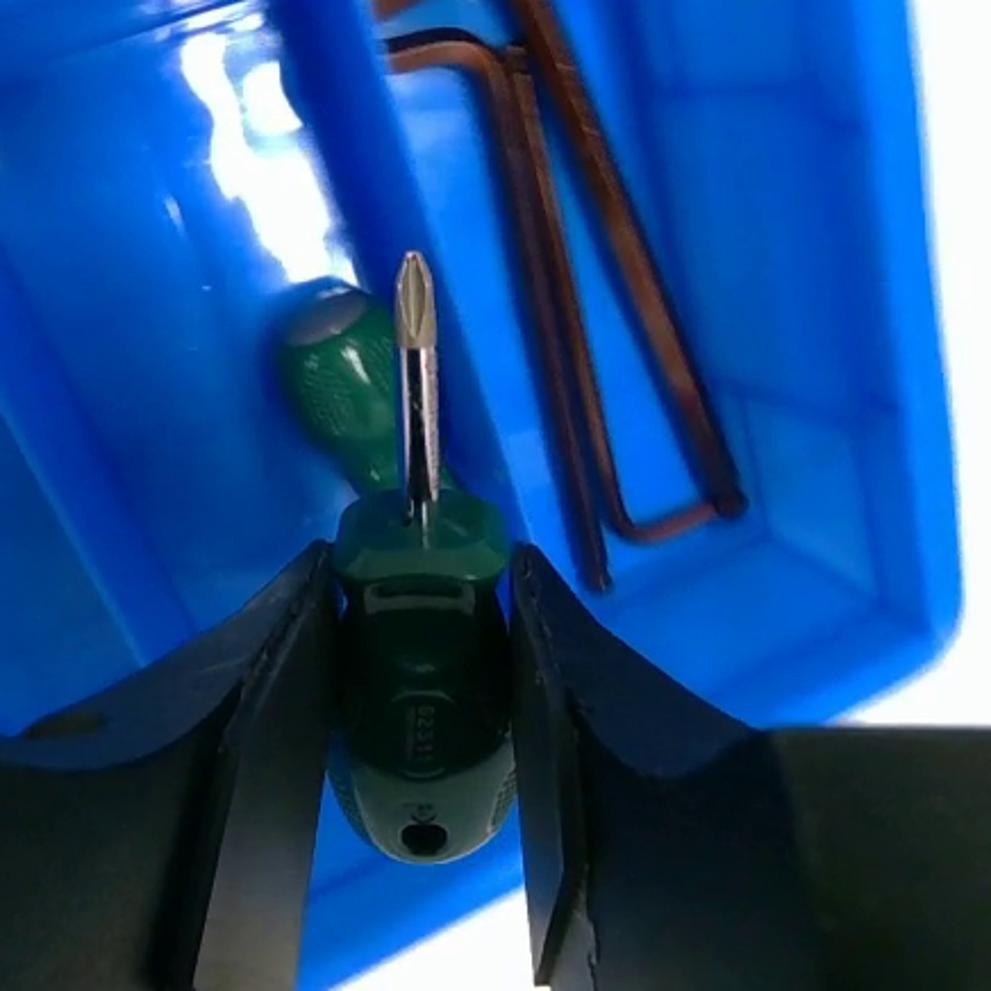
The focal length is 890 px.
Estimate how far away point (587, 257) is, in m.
0.24
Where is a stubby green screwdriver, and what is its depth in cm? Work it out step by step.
Location: (423, 776)
Edge pixels: (336, 560), (508, 555)
Size in pixels = sqrt((508 - 336)^2 + (560 - 555)^2) = 172 px
True size ≈ 2.5 cm
Distance = focal length * true size / size in pixels = 890 * 2.5 / 172 = 12.9 cm
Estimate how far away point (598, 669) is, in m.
0.09
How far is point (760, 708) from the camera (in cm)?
20.7
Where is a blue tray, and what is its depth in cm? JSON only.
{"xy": [55, 139], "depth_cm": 19.0}
